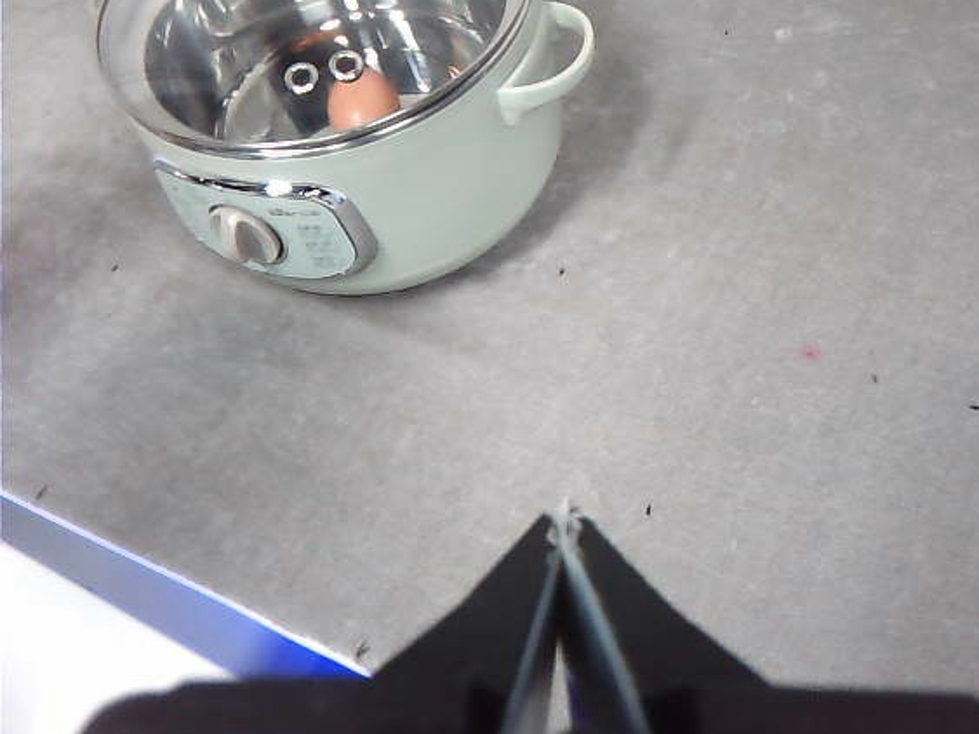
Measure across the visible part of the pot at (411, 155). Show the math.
Physical span: about 21.9 cm
Opposite edges: (138, 129), (560, 129)
Span in the image = 560 - 138 = 422 px
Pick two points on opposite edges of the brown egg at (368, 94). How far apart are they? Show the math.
Physical span: about 4.4 cm
Opposite edges: (329, 113), (392, 84)
Span in the image = sqrt((392 - 329)^2 + (113 - 84)^2) = 69 px
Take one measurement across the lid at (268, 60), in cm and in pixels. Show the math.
Physical span: about 20.8 cm
Opposite edges: (101, 60), (489, 60)
Span in the image = 489 - 101 = 388 px
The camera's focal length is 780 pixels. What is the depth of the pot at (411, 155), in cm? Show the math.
Distance = focal length * physical span / span in the image = 780 * 21.9 / 422 = 40.5 cm
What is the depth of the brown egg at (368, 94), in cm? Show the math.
Distance = focal length * physical span / span in the image = 780 * 4.4 / 69 = 49.7 cm
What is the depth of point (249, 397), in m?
0.466
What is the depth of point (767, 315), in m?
0.460
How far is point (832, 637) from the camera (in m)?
0.376
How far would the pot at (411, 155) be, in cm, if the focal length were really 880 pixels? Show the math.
Distance = focal length * physical span / span in the image = 880 * 21.9 / 422 = 45.7 cm
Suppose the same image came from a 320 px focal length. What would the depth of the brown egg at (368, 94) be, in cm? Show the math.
Distance = focal length * physical span / span in the image = 320 * 4.4 / 69 = 20.4 cm
